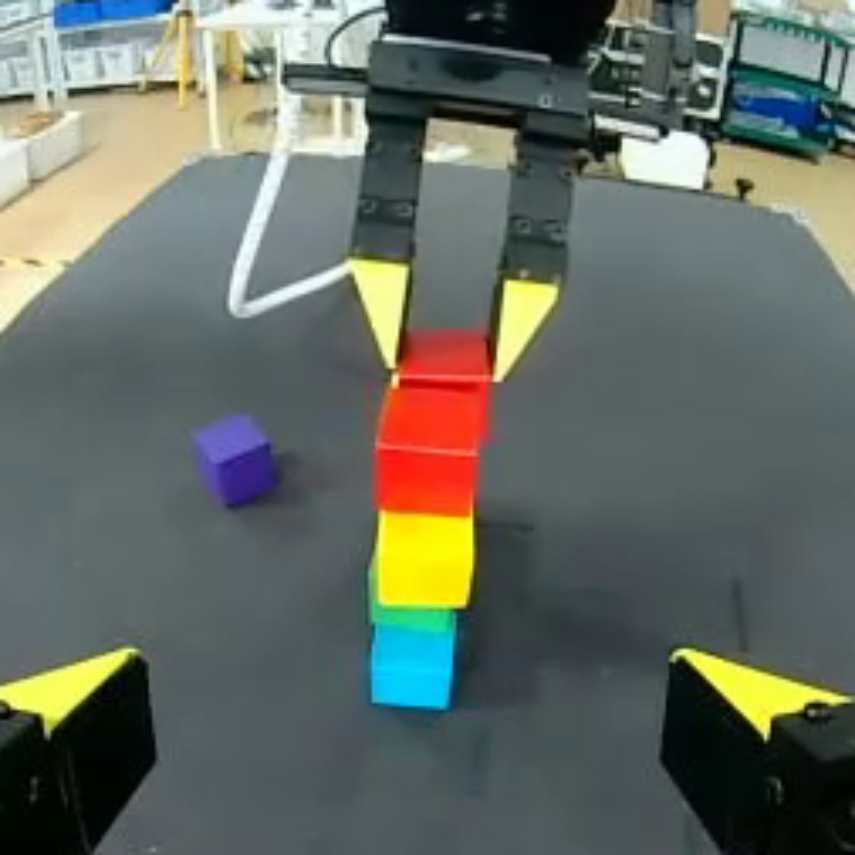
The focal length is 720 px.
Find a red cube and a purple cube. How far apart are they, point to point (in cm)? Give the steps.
Red cube: at (430, 434), depth ≈ 21.8 cm
Purple cube: at (234, 454), depth ≈ 33.4 cm
Difference across the image ≈ 9.6 cm
Depth difference = 33.4 − 21.8 = 11.6 cm
Straight-line distance = √(difference across the image² + depth difference²) = √(9.6² + 11.6²) = 15.1 cm
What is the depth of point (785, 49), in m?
3.314
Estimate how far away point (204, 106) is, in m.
3.536
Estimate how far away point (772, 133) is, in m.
3.336
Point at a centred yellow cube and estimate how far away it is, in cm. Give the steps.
Location: (424, 552)
Opposite edges: (375, 558), (470, 565)
Size in the image = √((470 − 375)² + (565 − 558)²) = 95 px
Real size ≈ 3.0 cm
Depth = focal length × real size / size in the image = 720 × 3.0 / 95 = 22.7 cm
